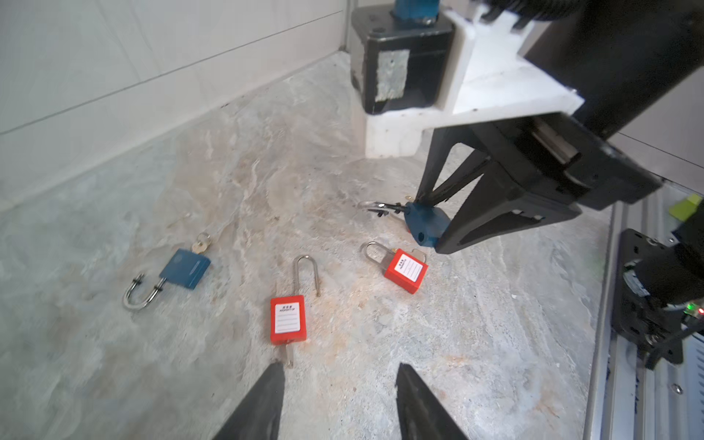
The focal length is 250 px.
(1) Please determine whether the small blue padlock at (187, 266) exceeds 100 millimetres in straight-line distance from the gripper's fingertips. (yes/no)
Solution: yes
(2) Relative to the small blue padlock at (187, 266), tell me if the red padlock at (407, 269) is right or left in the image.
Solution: right
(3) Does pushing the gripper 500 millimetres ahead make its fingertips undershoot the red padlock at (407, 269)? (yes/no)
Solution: no
